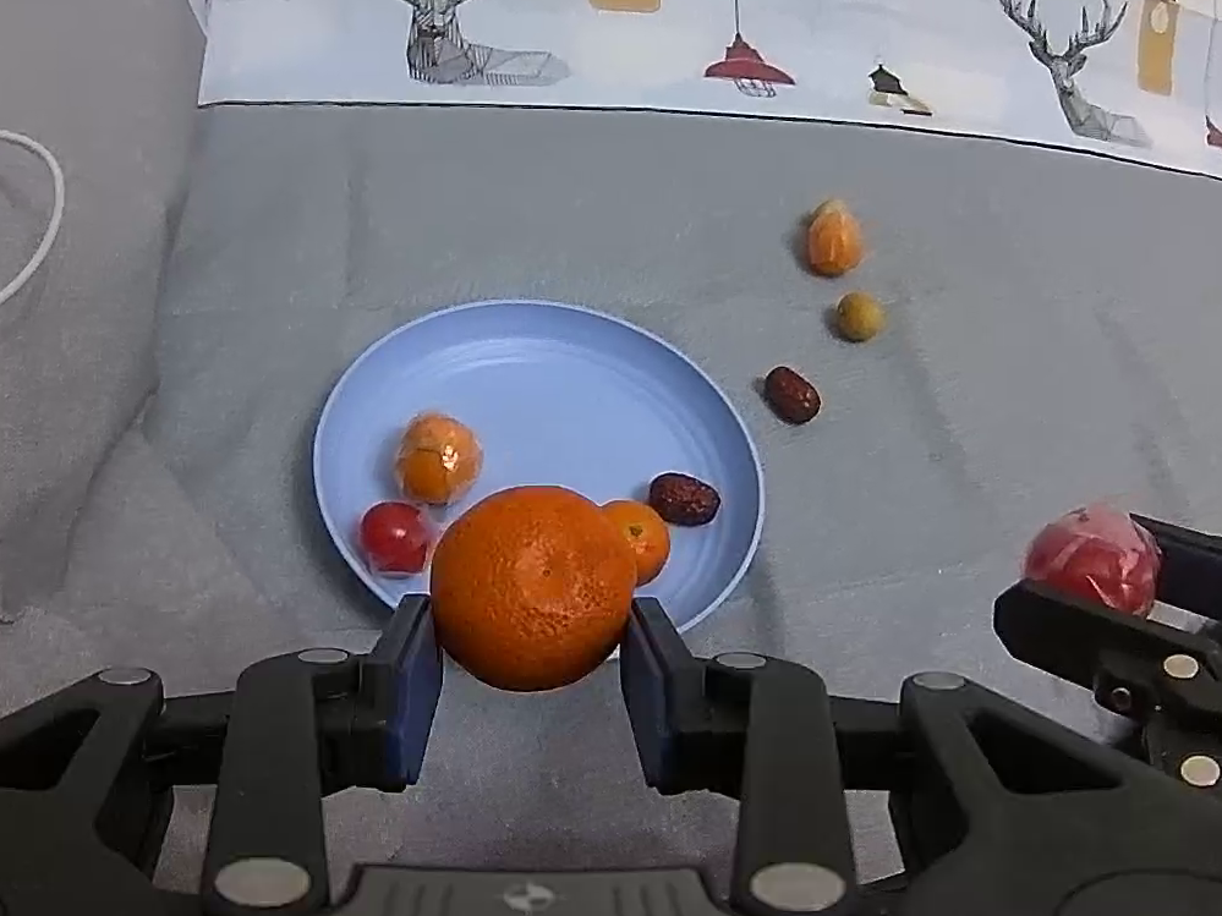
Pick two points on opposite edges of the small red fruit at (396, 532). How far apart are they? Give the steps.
Actual size ≈ 3.0 cm
Edges: (396, 500), (396, 575)
Apparent size = 575 - 500 = 75 px
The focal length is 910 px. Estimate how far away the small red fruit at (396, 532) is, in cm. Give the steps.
Distance = focal length × actual size / apparent size = 910 × 3.0 / 75 = 36.4 cm
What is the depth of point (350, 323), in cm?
47.5
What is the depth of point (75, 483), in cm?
29.0
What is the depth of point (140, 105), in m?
0.40
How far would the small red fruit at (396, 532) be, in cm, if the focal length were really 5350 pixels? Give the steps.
Distance = focal length × actual size / apparent size = 5350 × 3.0 / 75 = 214.0 cm
